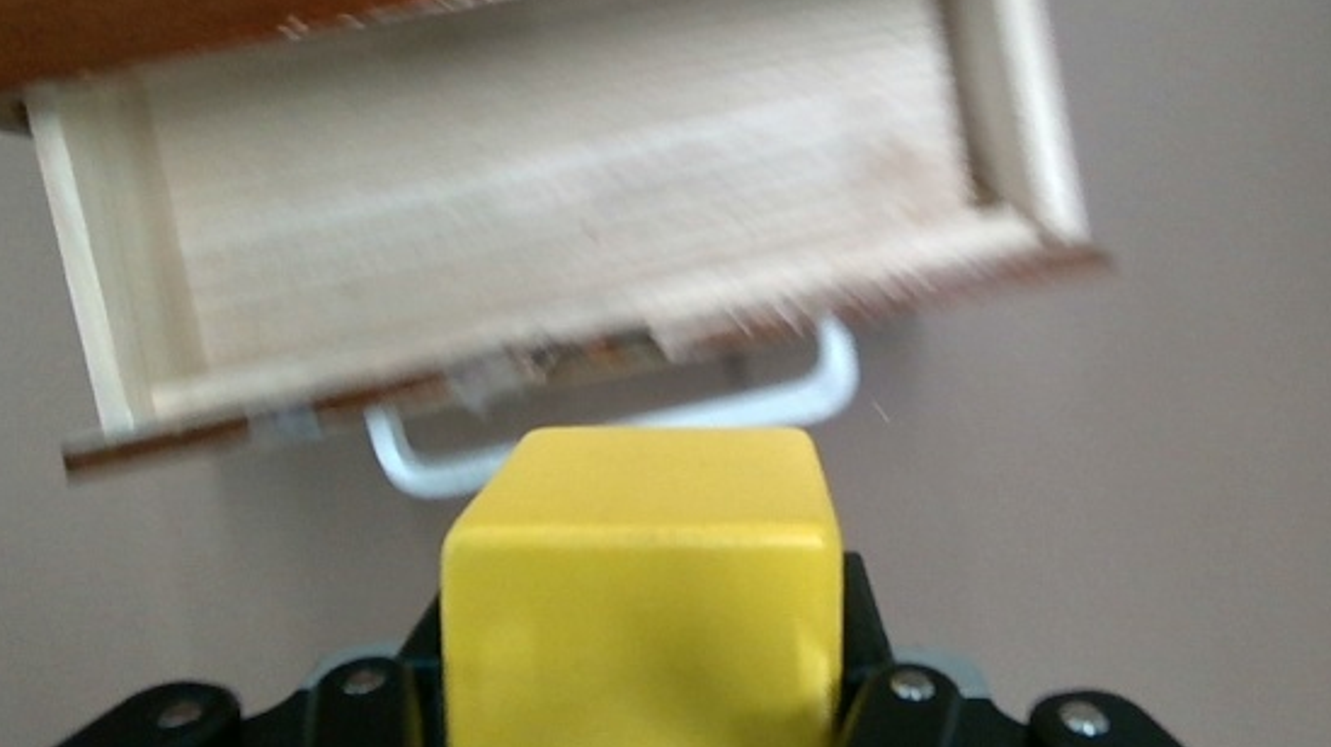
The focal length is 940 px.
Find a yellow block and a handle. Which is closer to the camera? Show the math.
Yellow block: pixel (641, 590), depth ≈ 11.4 cm
Handle: pixel (808, 401), depth ≈ 31.9 cm
Depths: 11.4 < 31.9
Closer: yellow block
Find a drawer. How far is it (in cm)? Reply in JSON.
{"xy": [672, 166], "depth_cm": 34.8}
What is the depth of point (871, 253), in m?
0.318
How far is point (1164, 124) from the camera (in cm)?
47.4
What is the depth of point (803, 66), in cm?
34.9
